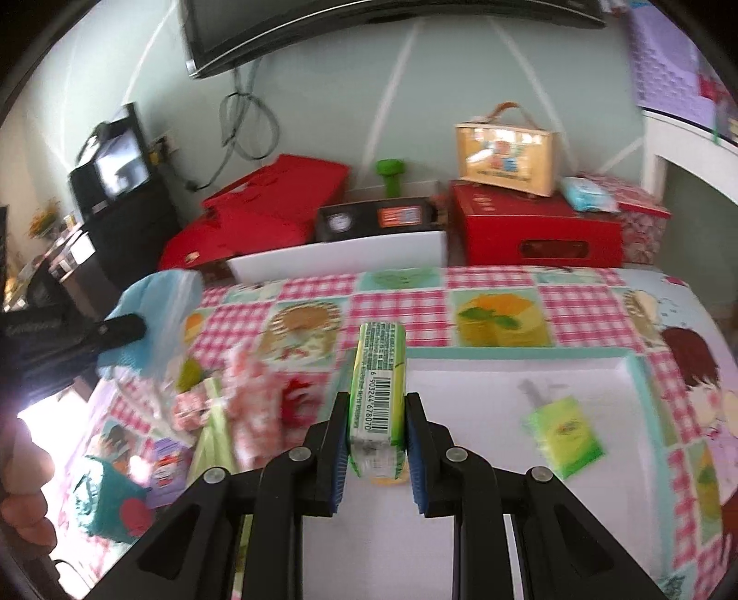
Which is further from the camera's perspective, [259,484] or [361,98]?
[361,98]

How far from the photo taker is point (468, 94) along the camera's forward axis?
1.503 ft

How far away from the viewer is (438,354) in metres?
0.254

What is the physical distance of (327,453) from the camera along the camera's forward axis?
0.078 m

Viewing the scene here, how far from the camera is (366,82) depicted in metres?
0.478

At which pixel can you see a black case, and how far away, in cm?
(374,219), 42.2 cm

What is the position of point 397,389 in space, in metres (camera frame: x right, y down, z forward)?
(0.009, 0.024, 0.106)

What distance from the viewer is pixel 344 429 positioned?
0.305 ft

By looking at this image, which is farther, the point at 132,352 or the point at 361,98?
the point at 361,98

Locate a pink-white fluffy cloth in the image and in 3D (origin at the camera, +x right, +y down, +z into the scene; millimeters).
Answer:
(252,406), at (-106, 71, 223)

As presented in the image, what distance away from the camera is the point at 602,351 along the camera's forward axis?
0.683ft

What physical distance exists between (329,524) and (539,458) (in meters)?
0.173

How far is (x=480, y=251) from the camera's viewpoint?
1.431ft

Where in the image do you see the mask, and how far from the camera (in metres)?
(157, 319), 0.143 metres

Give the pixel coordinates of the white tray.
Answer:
[634, 369]

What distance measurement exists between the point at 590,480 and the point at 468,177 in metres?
0.577

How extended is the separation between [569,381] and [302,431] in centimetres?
25.9

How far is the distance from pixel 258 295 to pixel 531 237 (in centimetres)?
46.2

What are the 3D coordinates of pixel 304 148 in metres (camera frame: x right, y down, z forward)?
(-0.177, -0.448, 0.605)

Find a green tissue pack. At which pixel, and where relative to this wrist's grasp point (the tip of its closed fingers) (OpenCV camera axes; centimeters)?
(377, 383), offset (0.0, -1.4, -2.1)

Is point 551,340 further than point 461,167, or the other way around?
point 461,167

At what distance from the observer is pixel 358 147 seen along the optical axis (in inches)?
23.36
